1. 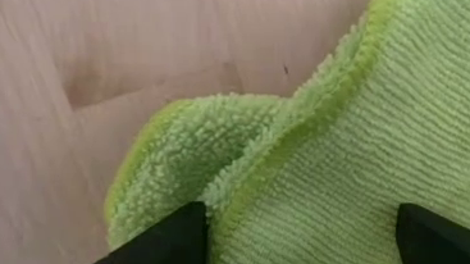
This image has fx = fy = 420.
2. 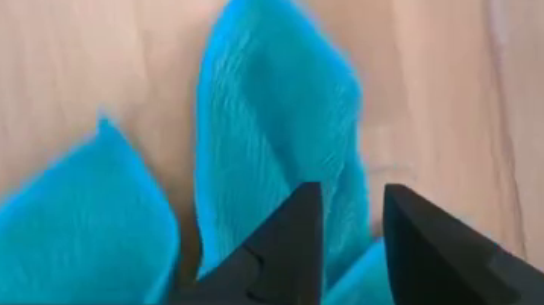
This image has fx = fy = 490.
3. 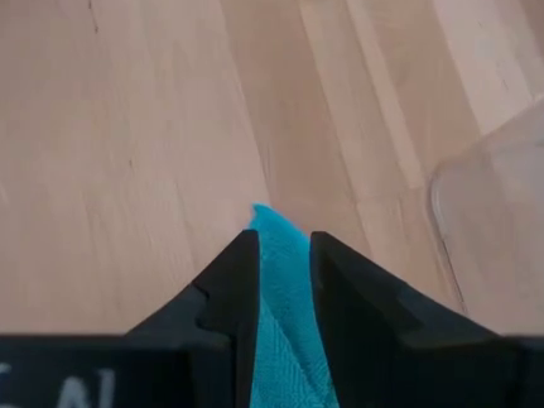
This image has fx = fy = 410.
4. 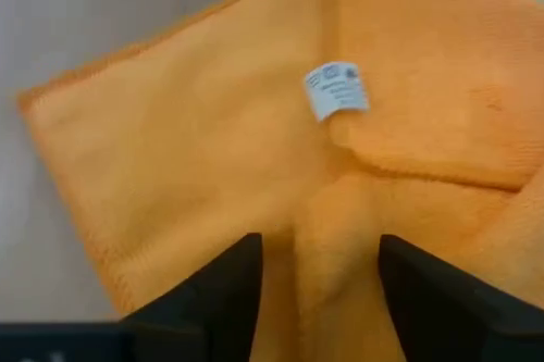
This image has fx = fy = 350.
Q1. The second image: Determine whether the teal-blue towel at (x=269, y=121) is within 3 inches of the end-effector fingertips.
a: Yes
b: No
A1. a

